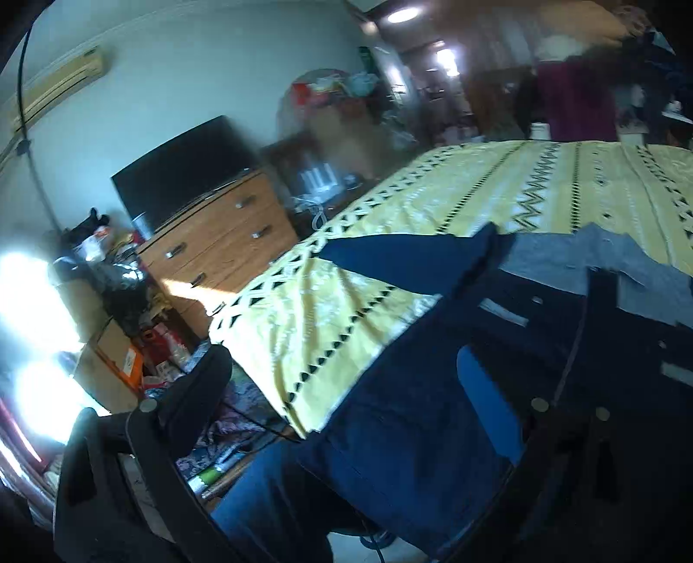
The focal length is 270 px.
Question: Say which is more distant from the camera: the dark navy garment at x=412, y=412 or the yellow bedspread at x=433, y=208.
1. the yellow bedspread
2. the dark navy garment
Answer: 1.

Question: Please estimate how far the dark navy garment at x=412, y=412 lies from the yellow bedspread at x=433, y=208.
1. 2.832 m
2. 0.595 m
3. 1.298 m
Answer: 2.

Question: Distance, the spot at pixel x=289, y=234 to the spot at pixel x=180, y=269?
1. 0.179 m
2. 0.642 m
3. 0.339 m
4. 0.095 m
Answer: 2.

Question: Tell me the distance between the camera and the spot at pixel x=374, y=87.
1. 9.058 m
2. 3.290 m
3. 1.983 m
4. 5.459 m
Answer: 3.

